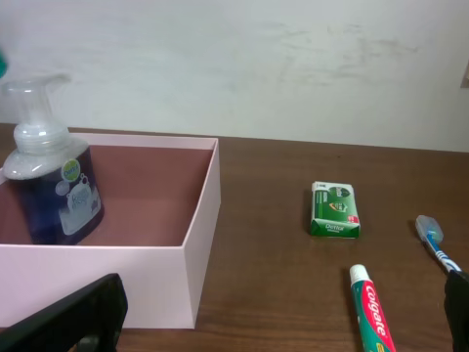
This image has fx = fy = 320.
- To approach the toothpaste tube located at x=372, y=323 from its side facing away from the gripper, should you come in from the left or right, in the camera's view?
1: left 2: right
- 2
- To push the toothpaste tube off the nearer of the photo's left and right edges, which side of it do I poke, right or left?
1: left 2: right
- 1
